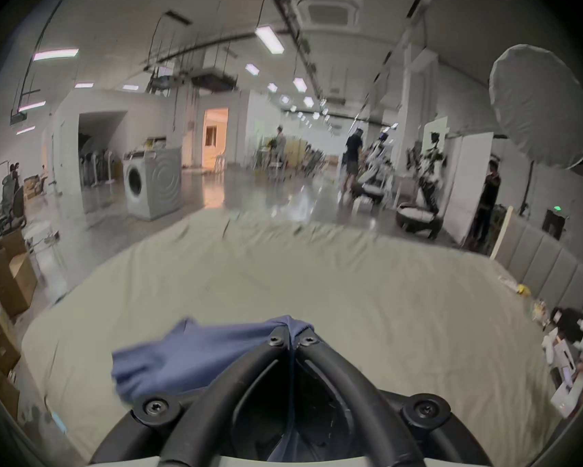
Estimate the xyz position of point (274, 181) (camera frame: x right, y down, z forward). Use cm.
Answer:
(-44.3, -137.6, 499.2)

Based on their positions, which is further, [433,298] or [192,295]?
[433,298]

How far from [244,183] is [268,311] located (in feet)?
14.420

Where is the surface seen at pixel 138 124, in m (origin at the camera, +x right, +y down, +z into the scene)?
(-4.942, -3.614, 4.392)

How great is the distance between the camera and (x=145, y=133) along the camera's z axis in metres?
4.774

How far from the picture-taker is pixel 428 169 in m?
2.188

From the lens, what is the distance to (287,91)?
6274 mm

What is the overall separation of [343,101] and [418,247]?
7314 mm

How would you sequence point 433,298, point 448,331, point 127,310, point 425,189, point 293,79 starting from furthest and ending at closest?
point 293,79 → point 425,189 → point 433,298 → point 448,331 → point 127,310

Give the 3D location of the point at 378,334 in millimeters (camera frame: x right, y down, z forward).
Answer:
(206, 237, 389)

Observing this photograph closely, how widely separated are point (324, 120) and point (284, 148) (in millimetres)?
2154

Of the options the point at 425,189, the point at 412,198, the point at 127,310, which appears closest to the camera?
the point at 127,310

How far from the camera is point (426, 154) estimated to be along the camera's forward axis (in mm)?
2177

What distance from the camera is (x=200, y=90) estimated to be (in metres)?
5.637

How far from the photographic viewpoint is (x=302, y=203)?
3.439 metres

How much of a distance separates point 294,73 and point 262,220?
727.4 cm

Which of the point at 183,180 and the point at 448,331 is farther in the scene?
the point at 183,180

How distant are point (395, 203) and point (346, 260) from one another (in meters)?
3.616

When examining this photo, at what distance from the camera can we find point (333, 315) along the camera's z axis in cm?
44.3

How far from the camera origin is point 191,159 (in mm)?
6464

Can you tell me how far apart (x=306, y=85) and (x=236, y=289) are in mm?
7955

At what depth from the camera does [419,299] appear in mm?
511

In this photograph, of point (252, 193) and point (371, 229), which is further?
point (252, 193)
